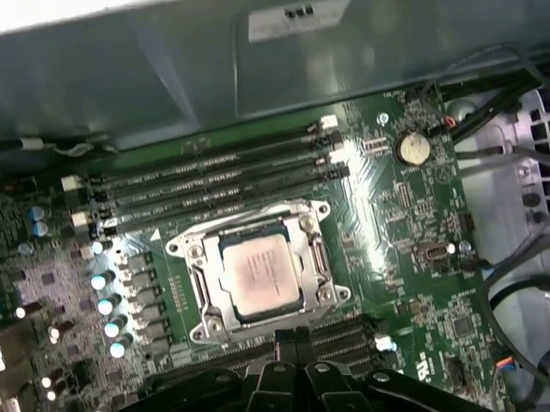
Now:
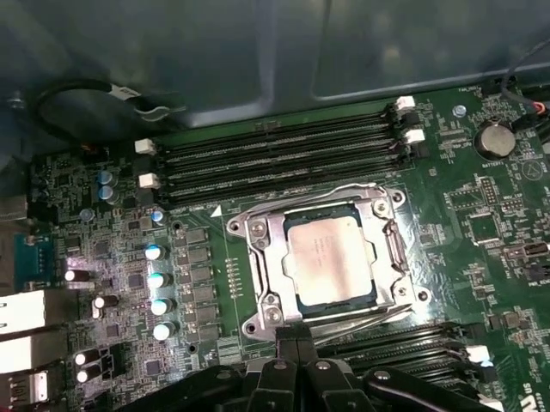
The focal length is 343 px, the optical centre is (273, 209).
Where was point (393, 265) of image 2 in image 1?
[318, 273]
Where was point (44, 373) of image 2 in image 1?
[15, 399]
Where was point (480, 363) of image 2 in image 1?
[385, 350]
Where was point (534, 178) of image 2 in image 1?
[444, 182]
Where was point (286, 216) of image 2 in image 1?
[220, 237]
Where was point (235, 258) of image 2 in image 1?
[177, 277]
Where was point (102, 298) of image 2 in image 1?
[57, 328]
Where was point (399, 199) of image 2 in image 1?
[325, 210]
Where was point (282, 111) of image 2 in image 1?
[210, 128]
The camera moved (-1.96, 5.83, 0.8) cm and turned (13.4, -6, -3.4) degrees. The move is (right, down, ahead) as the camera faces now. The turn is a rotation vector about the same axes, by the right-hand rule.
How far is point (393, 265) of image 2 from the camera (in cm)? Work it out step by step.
Same point in image 1: (318, 273)
Lens distortion: small
With the camera's turn undone = (318, 273) rotated by (-13.4, 6, 3.4) degrees = (354, 368)
Parallax in y = 368 - 265 = 103 px
Pixels from centre = 368 - 209 = 159 px
Depth = (focal length · move down - pixels from centre · move ahead) / parallax = (343 · 5.83 - 159 · 0.8) / 103 = (1999.69 - 127.2) / 103 = 1872.49 / 103 = 18.2 cm
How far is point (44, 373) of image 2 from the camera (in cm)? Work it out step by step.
Same point in image 1: (15, 399)
Lens distortion: small
With the camera's turn undone = (15, 399) rotated by (-13.4, 6, 3.4) degrees = (17, 483)
Parallax in y = 483 - 373 = 110 px
Pixels from centre = 483 - 209 = 274 px
Depth = (focal length · move down - pixels from centre · move ahead) / parallax = (343 · 5.83 - 274 · 0.8) / 110 = (1999.69 - 219.2) / 110 = 1780.49 / 110 = 16.2 cm
